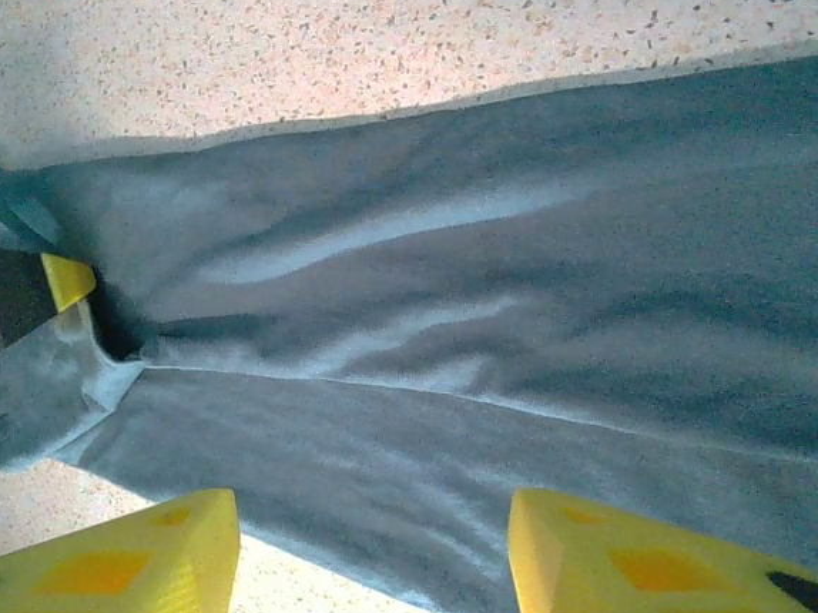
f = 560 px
Is the robot's tool lined up with the grey cloth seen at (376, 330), allowing 40 mm of error?
=> no
Looking down the gripper's axis, how far ahead of the tips is the grey cloth, in millimeters? A rough figure will do. Just the number.
=> 159
